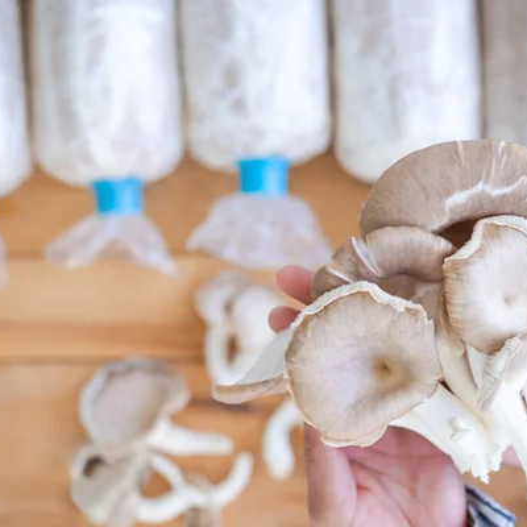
(1) Work out how far the white plastic bag at column 262, row 223 is from the camera's viewpoint. Give it in inches.
Solution: Roughly 25.4 in.
(2) Is distance camera to the oyster mushroom at column 510, row 324 smaller than 10 in? (yes/no)
Solution: No.
(3) Which one's nearer, the small mushroom at column 364, row 372 or the surface at column 419, row 121?
Solution: The small mushroom at column 364, row 372.
(4) the depth at the mushroom cap at column 469, row 187 (inches)?
Solution: Roughly 15.3 in.
(5) Is the surface at column 381, row 243 located more distant from the camera compared to the surface at column 59, row 194? (yes/no)
Solution: No.
(6) Now find how far the mushroom cap at column 469, row 187 is from the small mushroom at column 364, row 372. Give it in inches.
Solution: Roughly 3.8 in.
